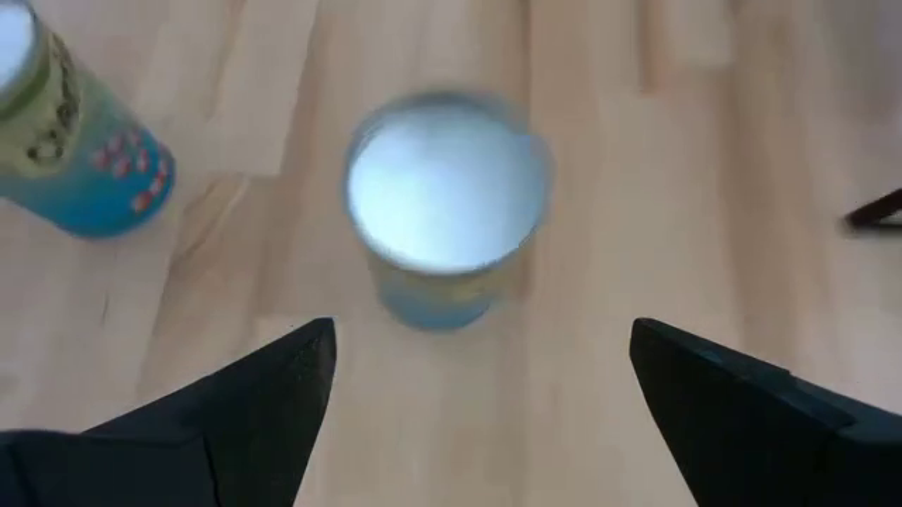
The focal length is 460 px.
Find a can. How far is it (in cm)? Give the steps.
Pixel: (448, 162)
Opposite edges: (361, 239), (550, 167)
Span in pixels = √((550 - 361)² + (239 - 167)²) = 202 px
Physical span ≈ 6.5 cm
Distance = focal length × physical span / span in pixels = 460 × 6.5 / 202 = 14.8 cm
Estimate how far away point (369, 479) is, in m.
0.20
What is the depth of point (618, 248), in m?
0.25
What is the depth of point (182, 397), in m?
0.07
